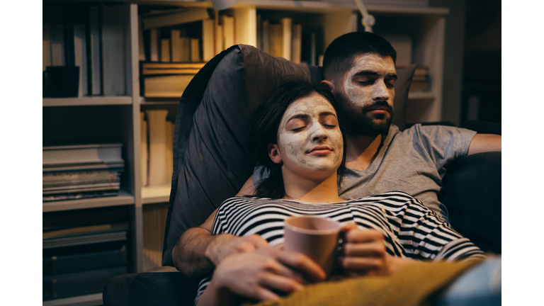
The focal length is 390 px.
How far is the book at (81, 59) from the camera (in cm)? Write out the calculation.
Endpoints: (80, 24), (82, 95)
True span ≈ 28.9 cm
Span in the image = √((82 − 80)² + (95 − 24)²) = 71 px
Distance = focal length × true span / span in the image = 390 × 28.9 / 71 = 158.7 cm
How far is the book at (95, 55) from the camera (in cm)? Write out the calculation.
Endpoints: (94, 6), (97, 94)
True span ≈ 36.6 cm
Span in the image = √((97 − 94)² + (94 − 6)²) = 88 px
Distance = focal length × true span / span in the image = 390 × 36.6 / 88 = 162.2 cm
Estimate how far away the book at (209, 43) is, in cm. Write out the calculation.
Endpoints: (207, 19), (208, 61)
True span ≈ 18.9 cm
Span in the image = √((208 − 207)² + (61 − 19)²) = 42 px
Distance = focal length × true span / span in the image = 390 × 18.9 / 42 = 175.5 cm
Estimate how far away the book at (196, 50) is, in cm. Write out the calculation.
Endpoints: (194, 38), (195, 61)
True span ≈ 11.1 cm
Span in the image = √((195 − 194)² + (61 − 38)²) = 23 px
Distance = focal length × true span / span in the image = 390 × 11.1 / 23 = 188.2 cm
